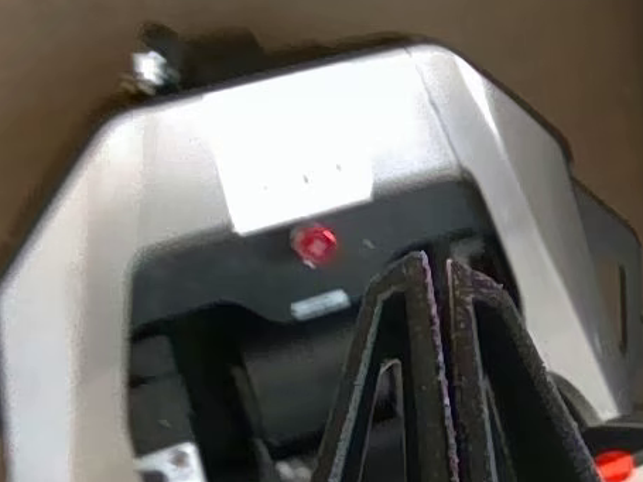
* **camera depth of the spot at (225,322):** 28.5 inches.
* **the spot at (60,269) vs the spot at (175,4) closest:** The spot at (60,269).
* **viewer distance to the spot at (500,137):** 27.9 inches.
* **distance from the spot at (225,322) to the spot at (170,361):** 2.1 inches.
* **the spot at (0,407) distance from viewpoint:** 26.0 inches.
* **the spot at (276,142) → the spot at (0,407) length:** 10.9 inches.
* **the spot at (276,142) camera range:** 25.6 inches.
